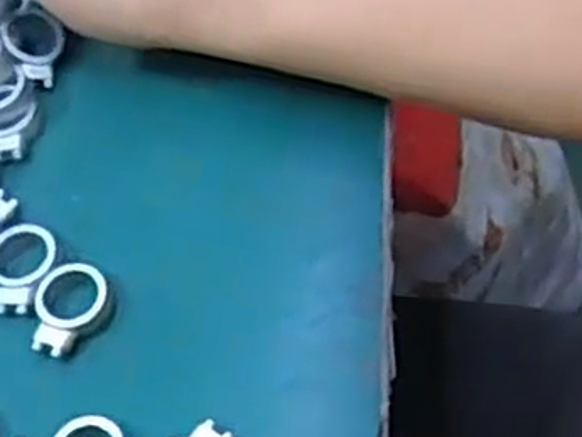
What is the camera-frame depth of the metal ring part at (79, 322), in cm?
37.1
